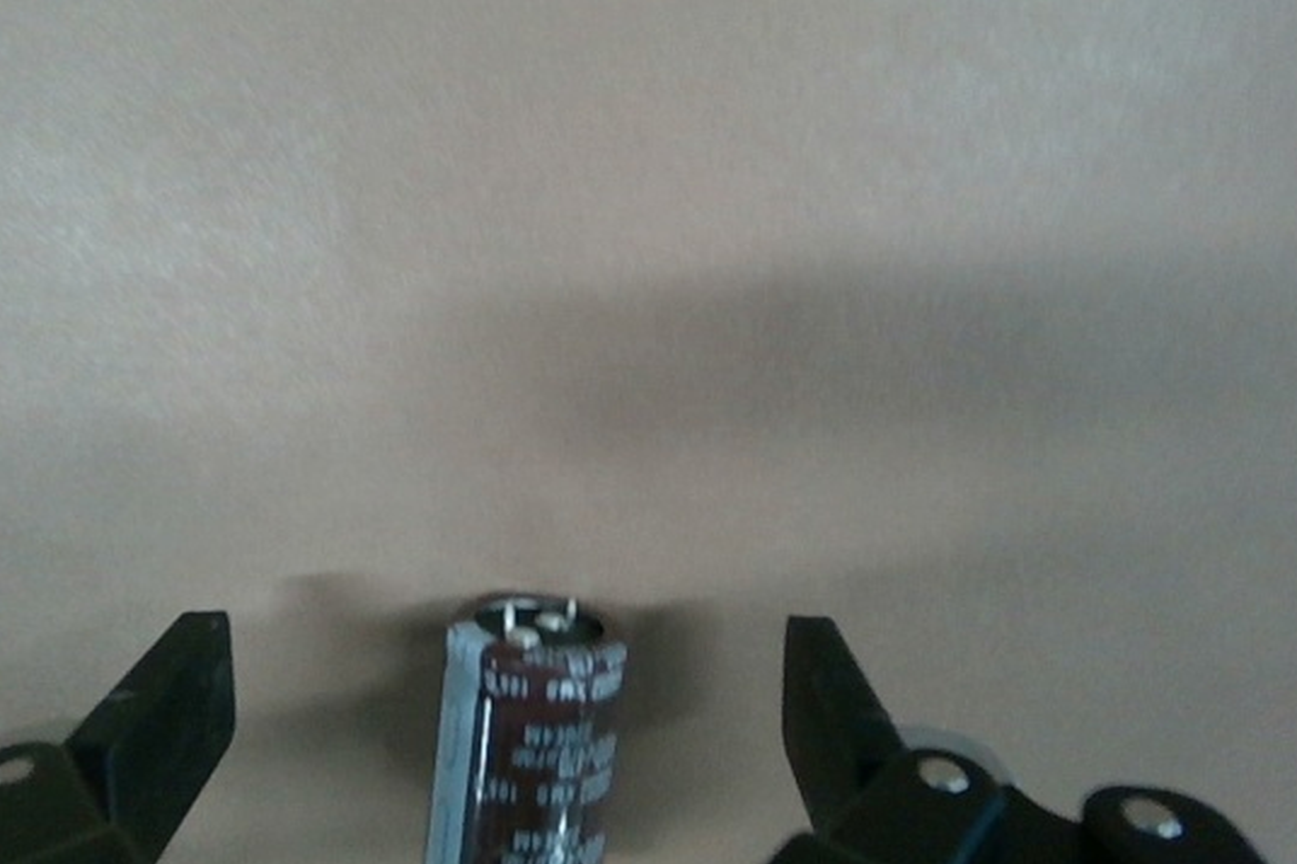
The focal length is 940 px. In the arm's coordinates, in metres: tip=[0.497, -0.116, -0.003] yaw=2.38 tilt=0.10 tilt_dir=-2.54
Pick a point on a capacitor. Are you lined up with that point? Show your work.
Capacitor: at (535, 664)
Spot straight below the gripper: (507, 667)
Error right in the image ≈ 0.006 m
Error up in the image ≈ 0.008 m
Image right, in the arm's axes = (cos(yaw), sin(yaw)) = (cos(2.38), sin(2.38)) = (-0.724, 0.690)
Image up, in the arm's axes = (-sin(yaw), cos(yaw)) = (-0.690, -0.724)
Move = error right × image right + error up × image up = 0.006 × (-0.724, 0.690) + 0.008 × (-0.690, -0.724) = (-0.010, -0.002) m
Goal = tip + move = (0.497, -0.116) + (-0.010, -0.002) = (0.487, -0.118) m
Distance to move = √((-0.010)² + (-0.002)²) = 0.010 m
Lined up (within 0.02 m)? 0.010 < 0.02, so yes
